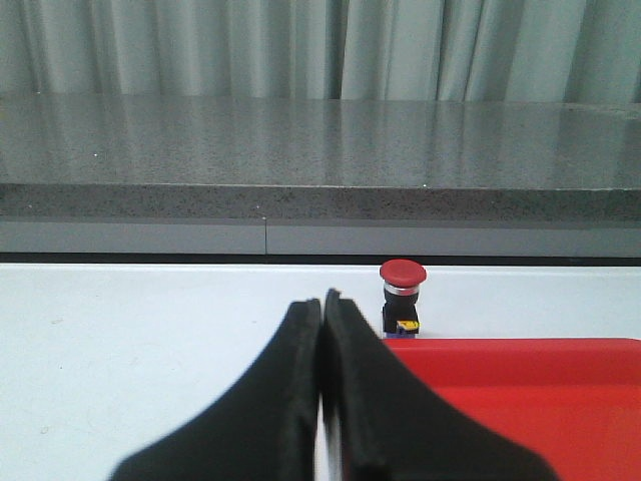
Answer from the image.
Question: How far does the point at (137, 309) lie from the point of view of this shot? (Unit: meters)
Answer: 0.486 m

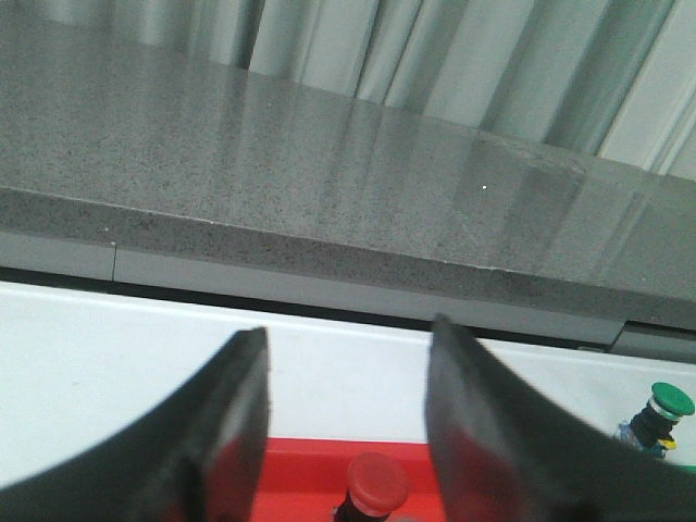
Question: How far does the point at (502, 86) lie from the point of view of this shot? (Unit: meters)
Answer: 1.110 m

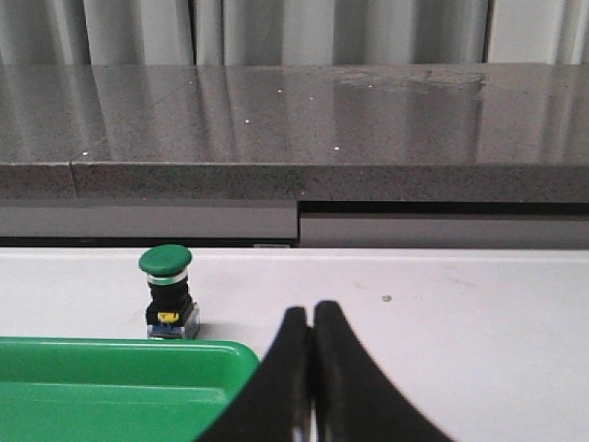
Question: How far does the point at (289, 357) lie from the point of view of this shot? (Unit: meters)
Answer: 0.089 m

